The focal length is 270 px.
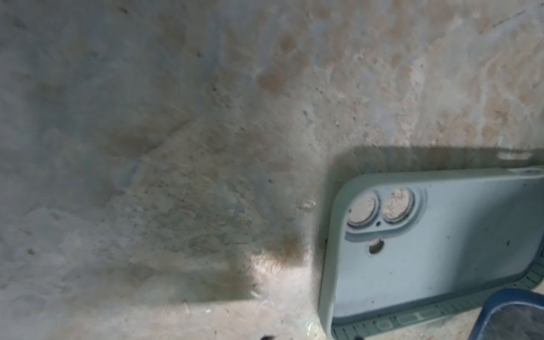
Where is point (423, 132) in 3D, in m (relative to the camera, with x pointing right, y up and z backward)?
(0.061, 0.014, -0.102)

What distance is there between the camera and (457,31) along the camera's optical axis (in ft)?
0.31

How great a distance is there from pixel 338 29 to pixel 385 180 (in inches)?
2.03

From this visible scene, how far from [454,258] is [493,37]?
9.5 cm

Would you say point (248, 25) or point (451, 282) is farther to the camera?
point (451, 282)

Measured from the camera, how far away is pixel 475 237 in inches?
4.88

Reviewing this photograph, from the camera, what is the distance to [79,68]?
7.6cm

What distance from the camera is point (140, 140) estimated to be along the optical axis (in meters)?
0.08

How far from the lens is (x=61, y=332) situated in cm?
9.3

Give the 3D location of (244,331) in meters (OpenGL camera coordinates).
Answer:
(-0.011, -0.063, -0.110)

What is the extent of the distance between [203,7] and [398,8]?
6.0cm

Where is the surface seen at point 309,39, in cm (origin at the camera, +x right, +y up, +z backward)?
(1.2, 3.7, -8.4)

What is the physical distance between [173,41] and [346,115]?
0.06 m

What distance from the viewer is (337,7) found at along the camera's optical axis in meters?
0.08

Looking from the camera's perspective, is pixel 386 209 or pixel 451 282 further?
pixel 451 282

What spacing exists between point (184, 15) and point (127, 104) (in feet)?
0.09

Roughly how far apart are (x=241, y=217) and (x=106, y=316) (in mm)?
53

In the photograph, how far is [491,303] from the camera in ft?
0.32

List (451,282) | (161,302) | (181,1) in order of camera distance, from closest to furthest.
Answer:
(181,1), (161,302), (451,282)

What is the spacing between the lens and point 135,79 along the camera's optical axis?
0.08 meters

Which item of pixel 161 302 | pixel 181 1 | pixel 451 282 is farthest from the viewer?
pixel 451 282

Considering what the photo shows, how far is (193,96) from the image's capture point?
82 millimetres

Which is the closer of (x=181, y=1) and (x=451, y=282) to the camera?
(x=181, y=1)
